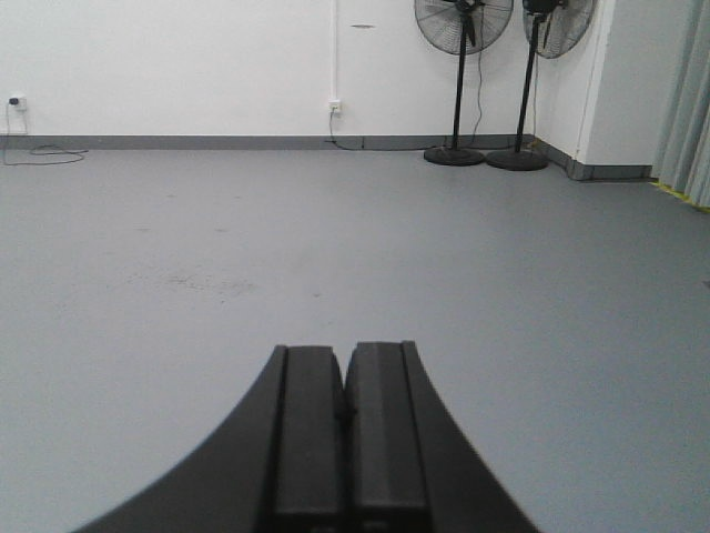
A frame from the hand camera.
Could you estimate how far the white wall at 166,67 is from the camera, in centimetres? Roughly is fine. Reply in plain English. Its depth is about 351 centimetres.
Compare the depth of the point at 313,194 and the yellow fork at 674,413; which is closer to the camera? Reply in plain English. I can't tell, because I don't see any yellow fork.
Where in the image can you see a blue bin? This photo doesn't show any blue bin.
Find the depth of the bare grey floor at 333,244. (Unit: centimetres) Roughly is fine. Reply in plain English. It's 234 centimetres away.
